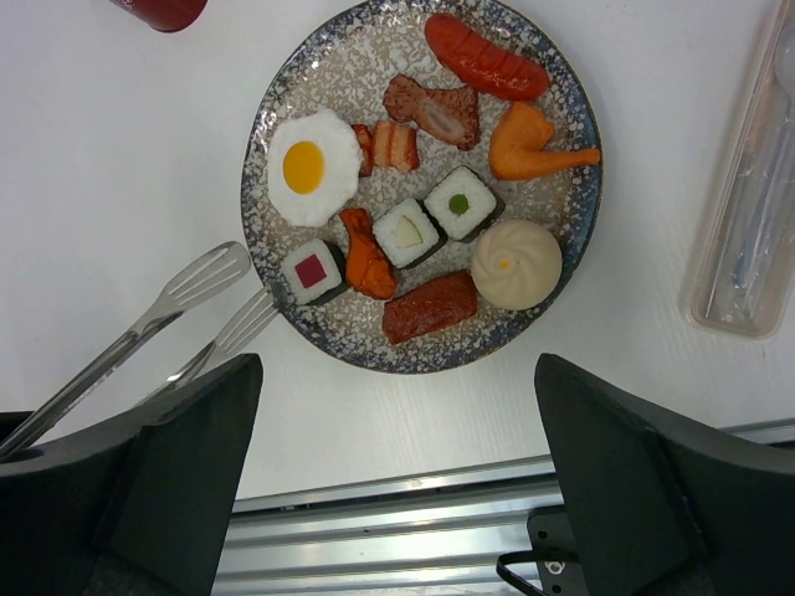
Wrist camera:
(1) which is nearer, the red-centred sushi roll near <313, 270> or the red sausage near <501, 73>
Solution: red sausage
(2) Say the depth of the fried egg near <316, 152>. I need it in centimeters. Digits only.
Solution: 36.2
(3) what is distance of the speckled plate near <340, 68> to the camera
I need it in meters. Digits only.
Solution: 0.373
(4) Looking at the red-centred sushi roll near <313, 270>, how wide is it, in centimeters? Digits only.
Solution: 4.6
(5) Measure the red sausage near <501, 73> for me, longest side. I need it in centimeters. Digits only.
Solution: 9.0
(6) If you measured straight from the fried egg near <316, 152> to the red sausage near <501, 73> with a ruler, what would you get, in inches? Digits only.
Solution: 5.6
